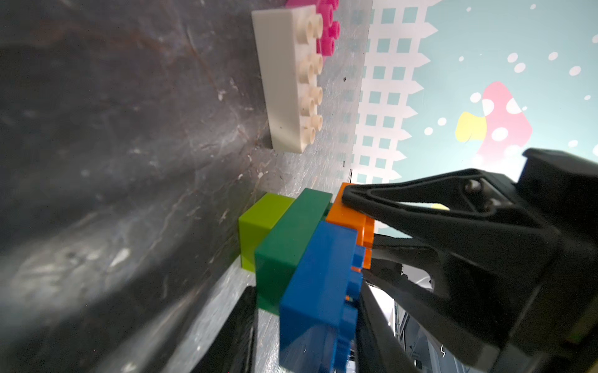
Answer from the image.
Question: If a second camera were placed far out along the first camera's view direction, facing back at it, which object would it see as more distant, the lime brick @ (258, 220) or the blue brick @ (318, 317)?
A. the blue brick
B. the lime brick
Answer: A

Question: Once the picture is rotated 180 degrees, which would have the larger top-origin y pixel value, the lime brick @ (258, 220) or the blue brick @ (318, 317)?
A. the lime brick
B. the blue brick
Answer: A

